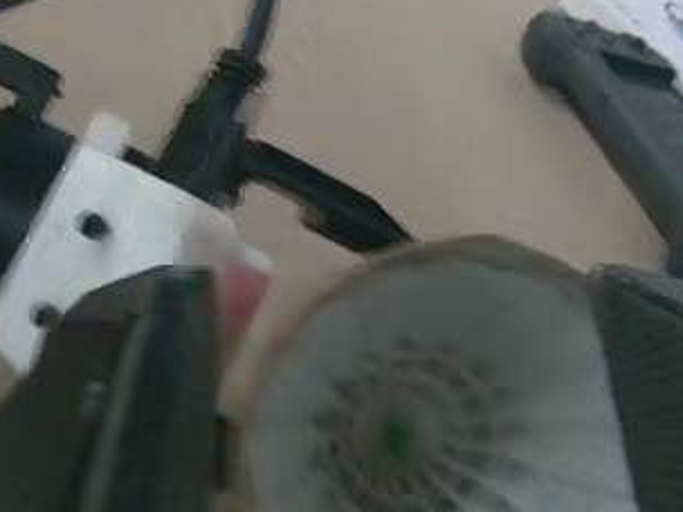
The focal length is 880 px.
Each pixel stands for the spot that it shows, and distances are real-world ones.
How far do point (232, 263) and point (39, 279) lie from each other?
1.63 inches

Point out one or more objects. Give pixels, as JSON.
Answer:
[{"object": "shuttlecock", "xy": [430, 456]}]

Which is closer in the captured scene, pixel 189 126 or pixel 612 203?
pixel 189 126

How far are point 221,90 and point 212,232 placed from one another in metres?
0.039

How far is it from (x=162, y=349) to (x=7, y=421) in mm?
14

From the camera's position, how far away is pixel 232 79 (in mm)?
206

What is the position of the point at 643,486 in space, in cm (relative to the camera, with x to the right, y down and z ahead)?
(3.0, 2.3, 9.0)

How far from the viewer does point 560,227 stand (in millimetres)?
427

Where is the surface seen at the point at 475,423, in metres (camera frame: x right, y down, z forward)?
(0.033, 0.041, 0.218)

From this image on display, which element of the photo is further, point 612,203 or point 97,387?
point 612,203

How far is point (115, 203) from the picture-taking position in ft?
0.602

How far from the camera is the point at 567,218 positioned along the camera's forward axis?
43.5 centimetres

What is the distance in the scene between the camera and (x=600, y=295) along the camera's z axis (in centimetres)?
10.1

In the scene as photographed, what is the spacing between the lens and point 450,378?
0.218 m

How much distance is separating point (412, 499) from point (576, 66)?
1.151 feet

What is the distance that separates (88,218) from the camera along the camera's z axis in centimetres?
18.6

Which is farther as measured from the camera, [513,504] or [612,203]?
[612,203]

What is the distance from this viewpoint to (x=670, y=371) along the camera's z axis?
8.4cm
